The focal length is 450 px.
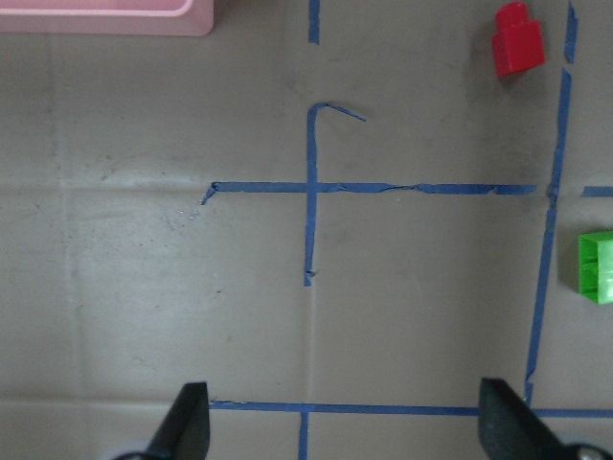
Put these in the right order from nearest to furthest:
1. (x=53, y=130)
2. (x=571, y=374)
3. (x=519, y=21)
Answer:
(x=519, y=21) < (x=53, y=130) < (x=571, y=374)

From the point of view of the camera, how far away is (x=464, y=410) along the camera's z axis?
48.6 cm

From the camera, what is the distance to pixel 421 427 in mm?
492

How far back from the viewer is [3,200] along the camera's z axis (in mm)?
450

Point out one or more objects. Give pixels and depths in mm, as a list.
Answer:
- red block [517, 39]: 381 mm

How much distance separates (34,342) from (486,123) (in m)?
0.521

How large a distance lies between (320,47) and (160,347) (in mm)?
347

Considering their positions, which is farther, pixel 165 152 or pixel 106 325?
pixel 106 325

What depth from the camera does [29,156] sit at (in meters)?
0.441

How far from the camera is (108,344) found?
0.479 meters

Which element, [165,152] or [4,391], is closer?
[165,152]

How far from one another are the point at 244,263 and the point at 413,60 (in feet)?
0.838

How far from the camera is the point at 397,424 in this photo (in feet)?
1.611

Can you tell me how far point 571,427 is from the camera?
1.598 ft

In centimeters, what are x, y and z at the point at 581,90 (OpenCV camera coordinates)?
(25.7, -13.1, 41.7)

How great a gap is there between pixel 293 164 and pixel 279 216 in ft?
0.176

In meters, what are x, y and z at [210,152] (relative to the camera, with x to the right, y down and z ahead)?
(-0.096, -0.076, 0.437)

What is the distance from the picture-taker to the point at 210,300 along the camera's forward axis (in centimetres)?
46.7
